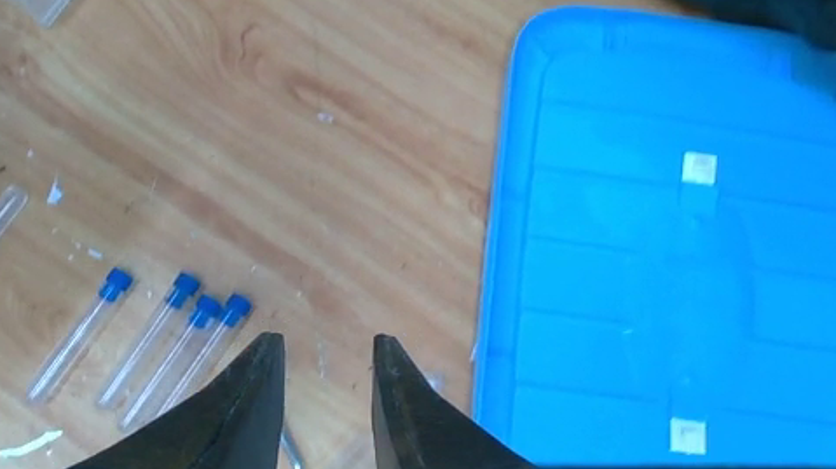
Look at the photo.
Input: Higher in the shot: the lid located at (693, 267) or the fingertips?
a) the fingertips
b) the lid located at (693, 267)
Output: b
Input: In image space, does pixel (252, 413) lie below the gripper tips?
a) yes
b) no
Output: a
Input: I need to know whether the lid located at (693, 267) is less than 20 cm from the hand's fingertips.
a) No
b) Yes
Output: a
